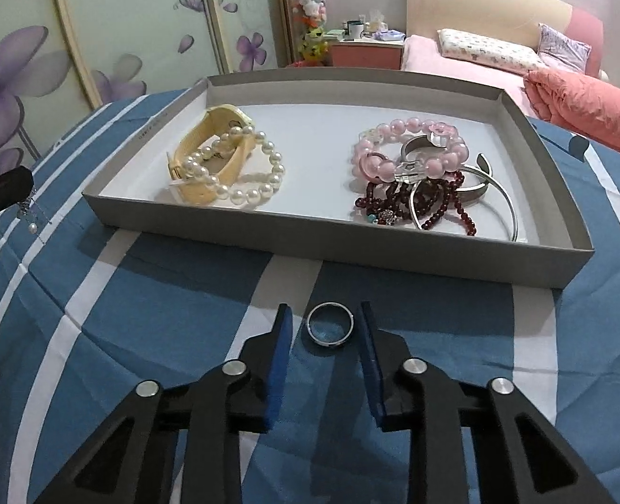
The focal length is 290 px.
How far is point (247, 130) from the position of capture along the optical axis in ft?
0.60

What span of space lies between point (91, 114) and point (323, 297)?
61.8 cm

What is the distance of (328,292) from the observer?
0.14m

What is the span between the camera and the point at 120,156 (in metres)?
0.20

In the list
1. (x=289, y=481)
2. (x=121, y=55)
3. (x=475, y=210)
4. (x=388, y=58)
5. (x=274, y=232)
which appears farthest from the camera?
(x=388, y=58)

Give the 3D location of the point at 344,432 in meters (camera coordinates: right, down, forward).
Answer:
(0.013, 0.071, 0.099)

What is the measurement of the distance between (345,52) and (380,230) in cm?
183.2

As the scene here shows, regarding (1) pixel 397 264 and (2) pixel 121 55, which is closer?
(1) pixel 397 264

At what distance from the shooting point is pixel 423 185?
157mm

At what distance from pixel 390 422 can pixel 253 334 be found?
3.14 inches

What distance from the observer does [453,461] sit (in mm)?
44

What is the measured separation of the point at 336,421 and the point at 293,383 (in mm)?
24

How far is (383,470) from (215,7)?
1645mm

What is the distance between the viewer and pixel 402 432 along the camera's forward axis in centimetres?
9.5

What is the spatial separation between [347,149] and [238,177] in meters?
0.08

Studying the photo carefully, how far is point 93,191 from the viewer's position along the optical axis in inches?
6.91

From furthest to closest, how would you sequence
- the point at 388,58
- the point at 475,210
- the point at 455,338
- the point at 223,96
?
the point at 388,58
the point at 223,96
the point at 475,210
the point at 455,338

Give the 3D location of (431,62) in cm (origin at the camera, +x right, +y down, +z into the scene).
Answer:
(58.6, -92.1, 111.7)

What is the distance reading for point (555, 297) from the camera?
115 mm

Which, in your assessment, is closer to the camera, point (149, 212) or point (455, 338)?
point (455, 338)

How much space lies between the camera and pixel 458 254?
115 mm

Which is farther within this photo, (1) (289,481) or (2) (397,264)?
(2) (397,264)

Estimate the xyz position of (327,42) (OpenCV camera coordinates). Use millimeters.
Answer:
(96, -1305, 1489)
